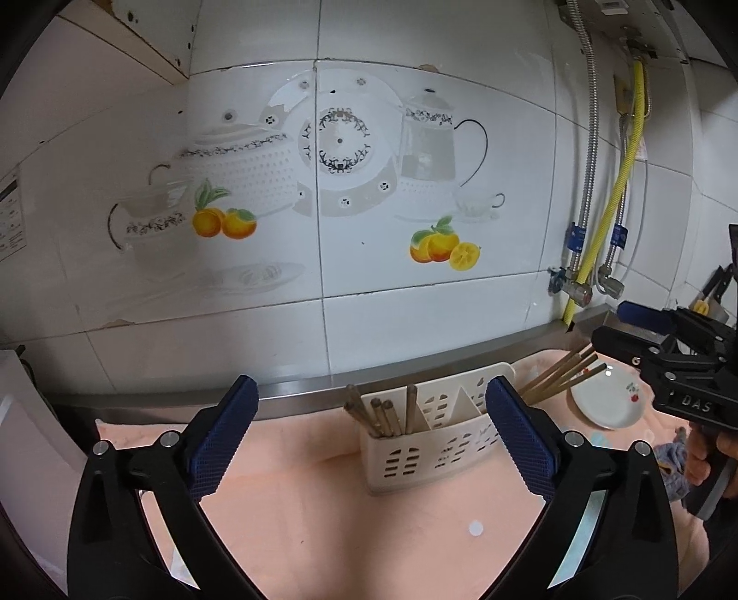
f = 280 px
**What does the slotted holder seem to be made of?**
Plastic

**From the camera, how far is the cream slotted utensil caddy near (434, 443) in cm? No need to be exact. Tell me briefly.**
Depth: 26 centimeters.

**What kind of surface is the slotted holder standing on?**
A peach-coloured cloth

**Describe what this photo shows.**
A pale slotted holder with brown sticks in it stands on a peach cloth, in front of a white tiled wall decorated with pictures of dishes and orange fruit. A plate sits to the right, below a yellow hose and some metal hoses. Black gripper jaws with dark blue pads reach in from the bottom, and a hand holds another black device at the right edge.

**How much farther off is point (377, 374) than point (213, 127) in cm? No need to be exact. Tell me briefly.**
16 centimeters behind.

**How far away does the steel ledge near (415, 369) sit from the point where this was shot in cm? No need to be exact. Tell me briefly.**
Around 37 centimeters.

